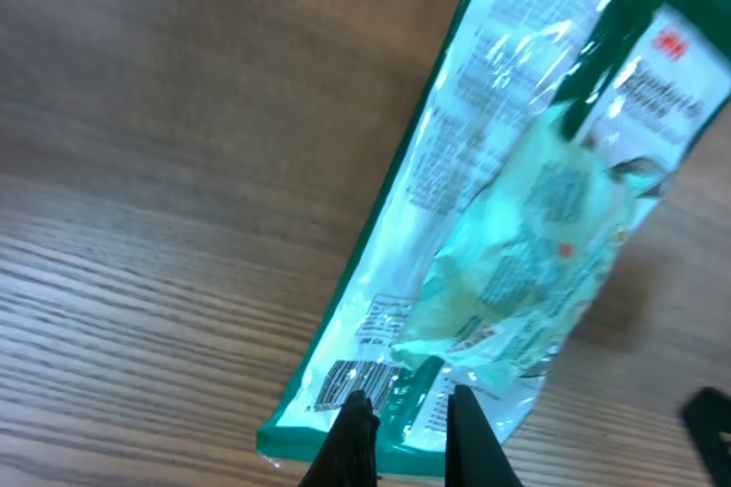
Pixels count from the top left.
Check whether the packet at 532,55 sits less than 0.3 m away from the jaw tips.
Yes
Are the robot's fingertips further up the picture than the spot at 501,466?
Yes
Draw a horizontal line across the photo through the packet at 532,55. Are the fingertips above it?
No
